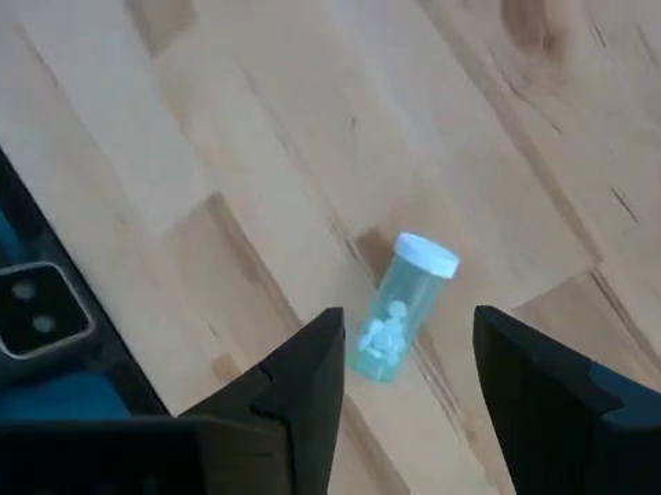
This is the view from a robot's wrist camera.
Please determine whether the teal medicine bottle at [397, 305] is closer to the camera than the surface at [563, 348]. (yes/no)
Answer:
no
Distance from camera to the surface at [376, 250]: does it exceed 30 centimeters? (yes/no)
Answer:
no
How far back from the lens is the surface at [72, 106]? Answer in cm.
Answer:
23.7 centimeters
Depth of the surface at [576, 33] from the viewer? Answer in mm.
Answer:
164 millimeters
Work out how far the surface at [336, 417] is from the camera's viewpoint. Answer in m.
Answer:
0.092 meters
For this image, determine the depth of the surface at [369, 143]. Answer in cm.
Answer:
19.4 centimeters
